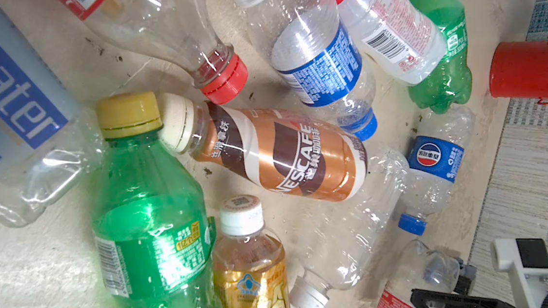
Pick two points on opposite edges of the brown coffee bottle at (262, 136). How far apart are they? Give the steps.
Physical span ~ 4.7 cm
Endpoints: (253, 182), (269, 109)
Span in the image = sqrt((269 - 253)**2 + (182 - 109)**2) = 75 px
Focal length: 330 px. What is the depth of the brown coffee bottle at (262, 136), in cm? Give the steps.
Distance from the camera = focal length * physical span / span in the image = 330 * 4.7 / 75 = 20.7 cm
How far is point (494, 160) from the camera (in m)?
0.673
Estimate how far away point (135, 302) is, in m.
0.168
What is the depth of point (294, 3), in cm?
19.8
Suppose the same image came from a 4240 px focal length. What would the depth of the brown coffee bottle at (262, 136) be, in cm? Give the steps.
Distance from the camera = focal length * physical span / span in the image = 4240 * 4.7 / 75 = 265.7 cm
